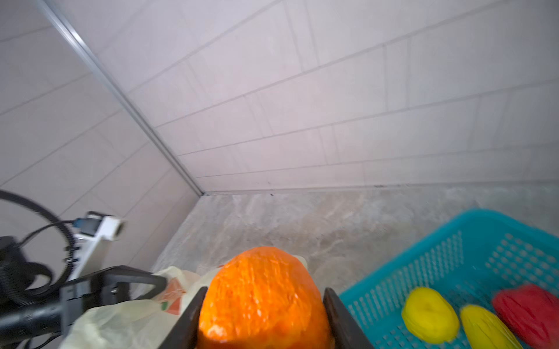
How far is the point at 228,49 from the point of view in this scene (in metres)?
0.469

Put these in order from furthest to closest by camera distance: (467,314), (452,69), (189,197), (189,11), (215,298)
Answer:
1. (189,197)
2. (189,11)
3. (452,69)
4. (467,314)
5. (215,298)

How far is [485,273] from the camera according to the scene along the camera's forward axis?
1.094 feet

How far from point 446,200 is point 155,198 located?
95.7 cm

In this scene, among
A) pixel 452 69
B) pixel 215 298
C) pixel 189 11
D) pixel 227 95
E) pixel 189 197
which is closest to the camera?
pixel 215 298

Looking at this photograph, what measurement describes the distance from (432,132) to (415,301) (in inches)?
13.25

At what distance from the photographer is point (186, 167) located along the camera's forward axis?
0.848 metres

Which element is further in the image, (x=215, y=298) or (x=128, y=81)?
(x=128, y=81)

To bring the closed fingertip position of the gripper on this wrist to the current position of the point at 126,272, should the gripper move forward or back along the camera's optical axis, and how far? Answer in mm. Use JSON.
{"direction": "forward", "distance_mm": 187}

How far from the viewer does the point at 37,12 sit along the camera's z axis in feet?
1.834

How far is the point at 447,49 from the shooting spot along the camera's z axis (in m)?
0.344

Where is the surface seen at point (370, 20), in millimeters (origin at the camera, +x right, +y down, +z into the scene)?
(179, -277, 351)

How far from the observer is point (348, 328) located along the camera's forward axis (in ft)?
0.220

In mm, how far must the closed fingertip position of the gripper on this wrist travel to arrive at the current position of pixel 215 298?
32

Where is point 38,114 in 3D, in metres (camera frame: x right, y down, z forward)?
(-0.653, -0.188, 0.549)

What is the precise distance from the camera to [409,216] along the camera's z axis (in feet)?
1.509

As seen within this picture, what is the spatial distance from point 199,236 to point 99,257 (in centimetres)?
44.1

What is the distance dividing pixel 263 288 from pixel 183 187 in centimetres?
93.5

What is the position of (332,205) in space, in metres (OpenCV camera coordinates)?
(0.180, 0.057, 0.574)

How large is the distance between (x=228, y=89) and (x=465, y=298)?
649 mm

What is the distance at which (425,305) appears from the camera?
293 mm

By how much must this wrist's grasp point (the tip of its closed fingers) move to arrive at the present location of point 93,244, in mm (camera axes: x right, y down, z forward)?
(-262, 31, 195)

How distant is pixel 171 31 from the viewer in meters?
0.488

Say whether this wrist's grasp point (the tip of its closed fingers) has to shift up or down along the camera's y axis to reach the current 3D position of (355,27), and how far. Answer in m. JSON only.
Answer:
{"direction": "up", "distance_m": 0.325}

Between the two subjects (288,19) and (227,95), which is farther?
(227,95)

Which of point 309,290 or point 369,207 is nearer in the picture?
point 309,290

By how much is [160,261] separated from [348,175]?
72.0 cm
